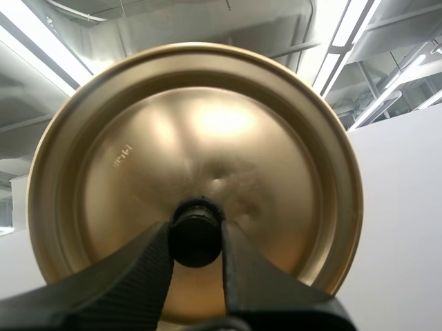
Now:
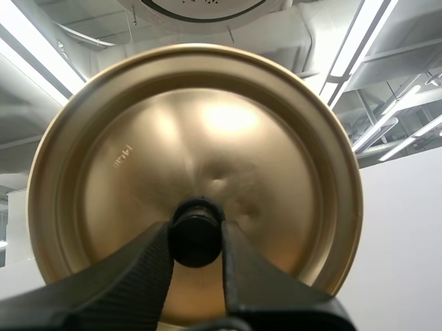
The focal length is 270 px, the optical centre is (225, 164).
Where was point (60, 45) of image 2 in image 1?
[49, 20]
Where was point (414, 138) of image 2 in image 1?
[418, 112]
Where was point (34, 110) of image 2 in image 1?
[28, 91]
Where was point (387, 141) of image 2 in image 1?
[390, 116]
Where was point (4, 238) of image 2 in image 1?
[10, 224]
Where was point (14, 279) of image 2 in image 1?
[12, 249]
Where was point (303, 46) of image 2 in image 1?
[303, 14]
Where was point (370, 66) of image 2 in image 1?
[374, 35]
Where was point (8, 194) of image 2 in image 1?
[11, 181]
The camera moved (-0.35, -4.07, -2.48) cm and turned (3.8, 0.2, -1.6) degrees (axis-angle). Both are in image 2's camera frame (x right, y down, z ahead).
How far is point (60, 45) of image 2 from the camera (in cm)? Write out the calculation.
Same point in image 1: (49, 20)
Lens distortion: small
With the camera's turn undone = (49, 20) rotated by (-3.8, -0.2, 1.6) degrees = (57, 37)
Disparity in y = 37 − 45 = -8 px, too small to triangulate
Depth ≈ 193.5 cm
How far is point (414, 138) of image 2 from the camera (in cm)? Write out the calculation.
Same point in image 1: (418, 112)
Lens distortion: small
With the camera's turn undone = (418, 112) rotated by (-3.8, -0.2, 1.6) degrees = (416, 136)
Disparity in x = 416 − 414 = 2 px, too small to triangulate
Depth ≈ 493.7 cm
